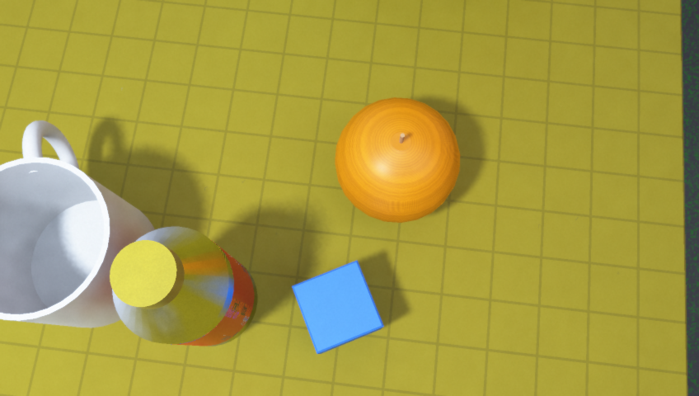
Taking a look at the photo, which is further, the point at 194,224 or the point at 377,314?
the point at 194,224

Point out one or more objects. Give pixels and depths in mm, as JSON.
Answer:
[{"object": "block", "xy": [337, 307], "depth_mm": 367}, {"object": "bottle", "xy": [182, 289], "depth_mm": 291}]

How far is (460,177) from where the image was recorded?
16.95 inches

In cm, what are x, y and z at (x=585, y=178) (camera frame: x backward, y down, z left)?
(-43.0, -1.3, -16.4)

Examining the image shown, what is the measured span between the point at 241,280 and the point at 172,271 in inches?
3.32

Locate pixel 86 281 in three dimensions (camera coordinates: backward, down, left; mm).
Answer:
(-324, 44, 138)

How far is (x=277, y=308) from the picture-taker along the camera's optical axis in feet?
1.343

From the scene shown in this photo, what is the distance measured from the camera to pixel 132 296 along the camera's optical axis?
274 mm

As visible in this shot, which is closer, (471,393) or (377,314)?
(377,314)

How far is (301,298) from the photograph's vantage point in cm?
36.9

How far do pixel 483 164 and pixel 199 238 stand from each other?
0.211 m

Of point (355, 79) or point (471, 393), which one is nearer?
point (471, 393)

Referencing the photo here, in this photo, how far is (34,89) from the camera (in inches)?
17.70

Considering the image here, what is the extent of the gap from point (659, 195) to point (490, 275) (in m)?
0.132

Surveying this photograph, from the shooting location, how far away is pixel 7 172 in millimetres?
345

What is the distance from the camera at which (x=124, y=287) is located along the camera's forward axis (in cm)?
27.5

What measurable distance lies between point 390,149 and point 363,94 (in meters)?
0.100

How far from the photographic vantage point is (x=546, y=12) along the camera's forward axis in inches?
18.17
